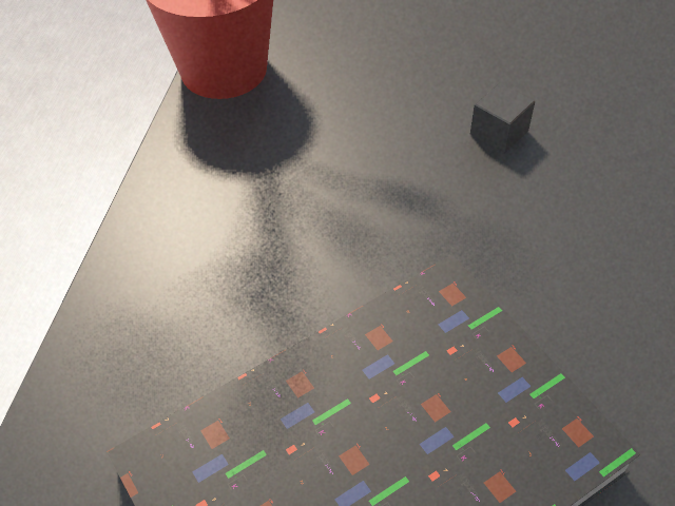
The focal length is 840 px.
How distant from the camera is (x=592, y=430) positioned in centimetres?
45.5

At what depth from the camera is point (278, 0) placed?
72.9 cm

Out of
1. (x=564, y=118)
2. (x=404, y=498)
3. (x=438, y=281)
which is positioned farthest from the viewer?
(x=564, y=118)

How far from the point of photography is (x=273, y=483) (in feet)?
1.447

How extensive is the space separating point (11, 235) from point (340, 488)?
3.591ft

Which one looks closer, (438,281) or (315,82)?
(438,281)

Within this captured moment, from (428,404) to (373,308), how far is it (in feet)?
0.231

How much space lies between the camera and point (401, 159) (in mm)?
612

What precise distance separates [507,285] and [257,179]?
0.193m

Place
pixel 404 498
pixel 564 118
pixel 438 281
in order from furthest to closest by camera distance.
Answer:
pixel 564 118 > pixel 438 281 > pixel 404 498

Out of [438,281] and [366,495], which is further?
[438,281]

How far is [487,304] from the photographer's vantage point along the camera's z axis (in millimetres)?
506

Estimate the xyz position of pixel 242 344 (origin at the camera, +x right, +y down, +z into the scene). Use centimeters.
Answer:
(-5.9, 5.7, 52.1)

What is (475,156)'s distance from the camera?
61.2cm

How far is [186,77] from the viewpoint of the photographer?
646 mm

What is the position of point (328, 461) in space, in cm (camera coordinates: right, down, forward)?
(-0.5, 11.1, 44.8)

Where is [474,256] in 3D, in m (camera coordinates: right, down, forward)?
(0.091, 0.002, 0.558)

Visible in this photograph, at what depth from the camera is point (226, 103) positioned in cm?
65.2

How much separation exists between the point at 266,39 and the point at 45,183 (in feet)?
3.051

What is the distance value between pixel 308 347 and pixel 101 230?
0.184 m

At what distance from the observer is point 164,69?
63.79 inches

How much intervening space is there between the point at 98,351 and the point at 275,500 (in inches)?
6.24
